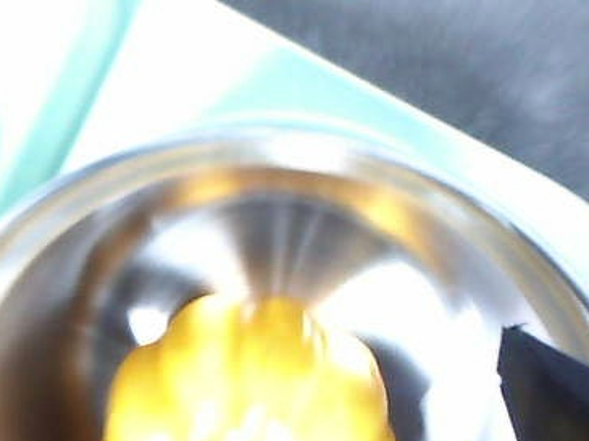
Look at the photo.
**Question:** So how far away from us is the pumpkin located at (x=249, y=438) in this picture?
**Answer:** The image puts the pumpkin located at (x=249, y=438) at a depth of 17.6cm.

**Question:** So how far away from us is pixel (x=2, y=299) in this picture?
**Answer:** The image puts pixel (x=2, y=299) at a depth of 15.2cm.

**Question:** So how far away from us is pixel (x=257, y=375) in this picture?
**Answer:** The image puts pixel (x=257, y=375) at a depth of 17.9cm.

